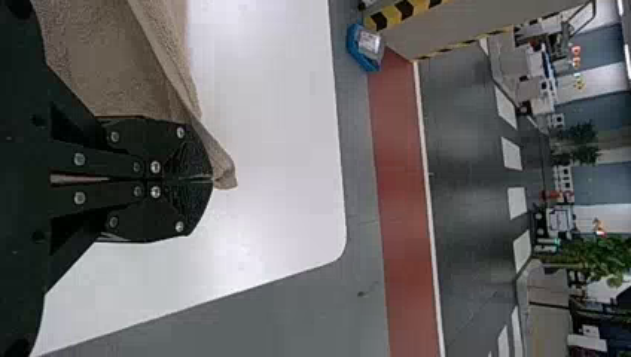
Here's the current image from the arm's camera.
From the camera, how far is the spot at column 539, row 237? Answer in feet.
25.2
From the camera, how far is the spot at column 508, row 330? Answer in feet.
15.1
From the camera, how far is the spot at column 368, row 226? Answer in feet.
6.7
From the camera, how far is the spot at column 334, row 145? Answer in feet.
1.6
